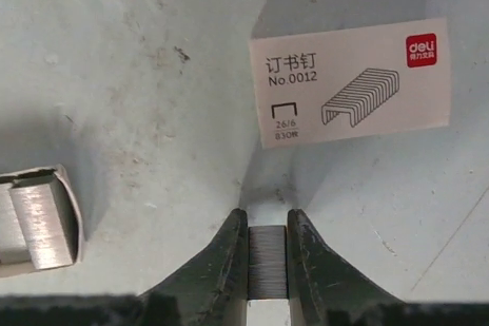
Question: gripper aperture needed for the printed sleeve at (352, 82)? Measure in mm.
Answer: 29

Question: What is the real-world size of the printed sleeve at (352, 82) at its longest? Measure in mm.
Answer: 54

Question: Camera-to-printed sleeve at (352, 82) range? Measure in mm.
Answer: 123

